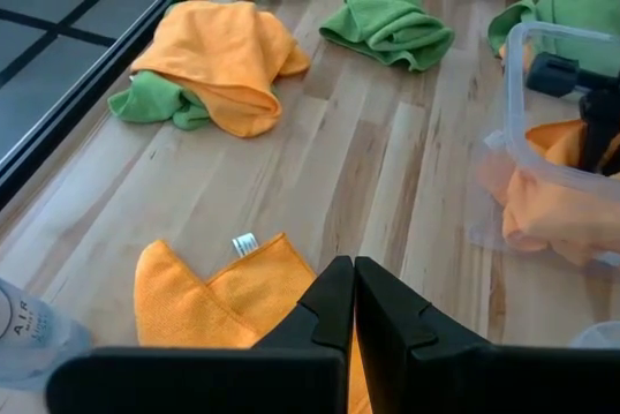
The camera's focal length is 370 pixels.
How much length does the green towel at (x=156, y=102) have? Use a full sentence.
In the real world, the longest dimension of the green towel at (x=156, y=102) is about 0.106 m.
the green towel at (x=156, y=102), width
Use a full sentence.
The physical width of the green towel at (x=156, y=102) comes out to 0.050 m.
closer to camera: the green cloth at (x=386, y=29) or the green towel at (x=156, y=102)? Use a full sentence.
For the green cloth at (x=386, y=29) versus the green towel at (x=156, y=102), closer to the camera is the green towel.
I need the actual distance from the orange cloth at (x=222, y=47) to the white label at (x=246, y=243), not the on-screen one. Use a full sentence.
The straight-line distance between the orange cloth at (x=222, y=47) and the white label at (x=246, y=243) is 0.261 m.
